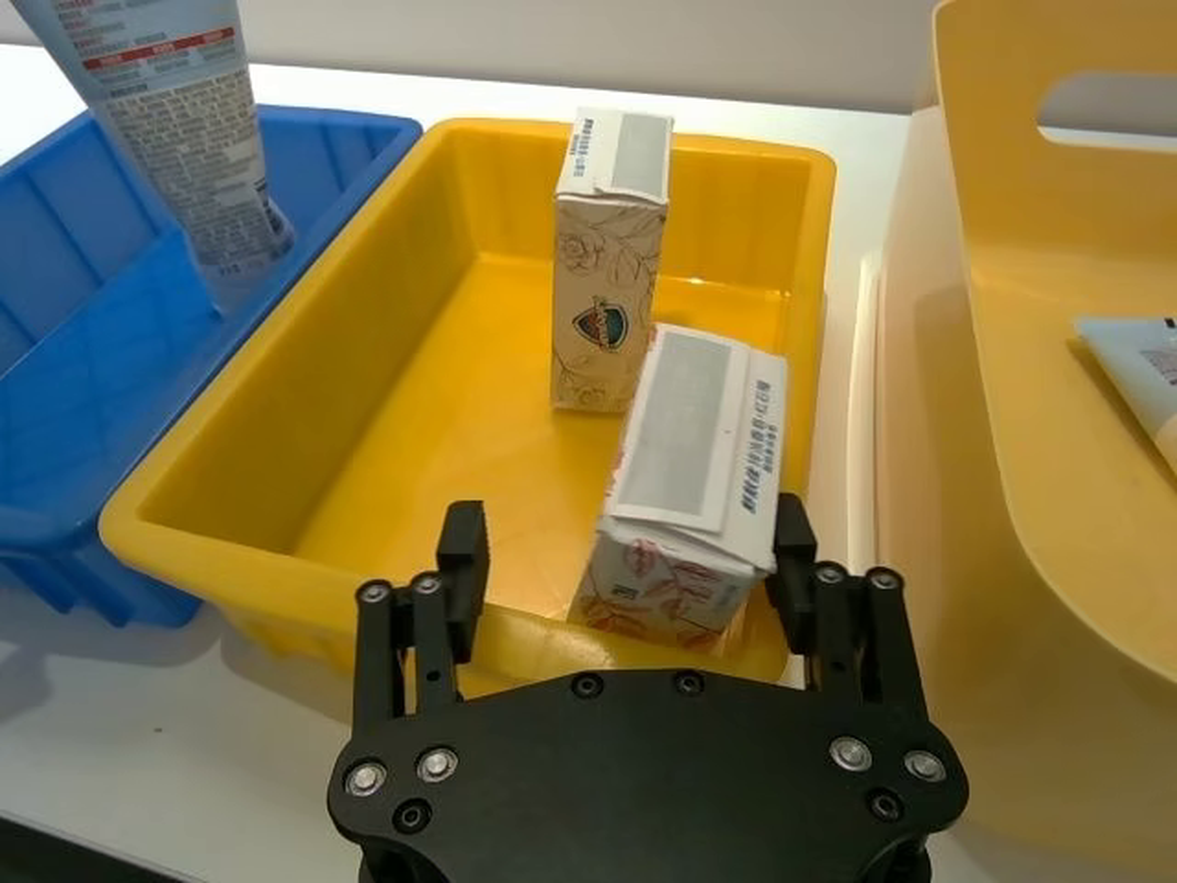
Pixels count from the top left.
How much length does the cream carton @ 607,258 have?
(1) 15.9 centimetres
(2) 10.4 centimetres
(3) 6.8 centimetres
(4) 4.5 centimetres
2
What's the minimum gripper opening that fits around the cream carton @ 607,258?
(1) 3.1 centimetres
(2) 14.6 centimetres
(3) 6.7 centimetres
1
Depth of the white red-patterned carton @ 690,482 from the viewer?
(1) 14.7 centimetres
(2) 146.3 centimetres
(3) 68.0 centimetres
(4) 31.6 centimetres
1
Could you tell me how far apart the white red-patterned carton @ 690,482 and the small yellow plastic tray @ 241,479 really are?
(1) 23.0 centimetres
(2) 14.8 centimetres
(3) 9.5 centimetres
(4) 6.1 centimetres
2
